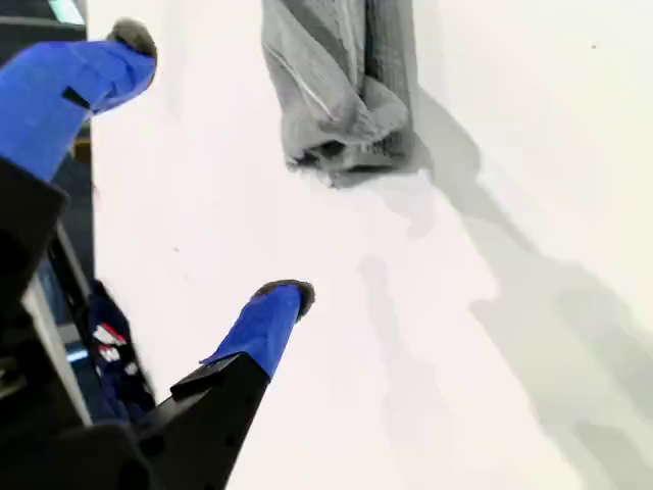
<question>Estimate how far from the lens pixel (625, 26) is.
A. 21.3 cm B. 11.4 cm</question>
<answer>B.</answer>
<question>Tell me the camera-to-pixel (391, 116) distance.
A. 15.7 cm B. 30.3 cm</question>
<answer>A.</answer>
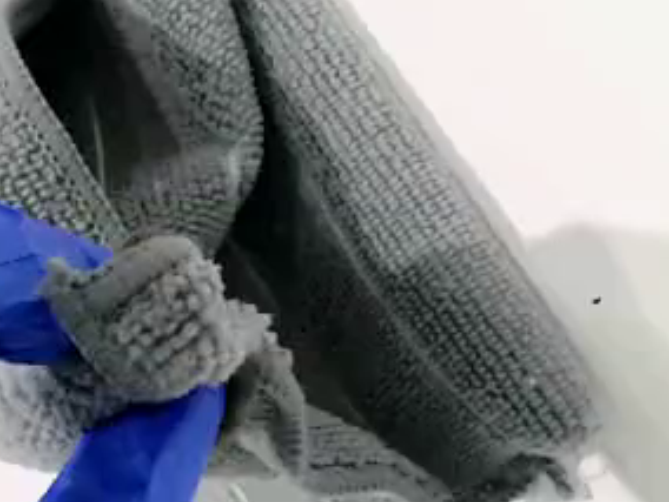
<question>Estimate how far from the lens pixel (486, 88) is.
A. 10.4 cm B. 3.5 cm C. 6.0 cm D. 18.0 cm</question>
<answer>D.</answer>
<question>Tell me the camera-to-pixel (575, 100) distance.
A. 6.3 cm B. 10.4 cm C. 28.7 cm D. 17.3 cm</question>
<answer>D.</answer>
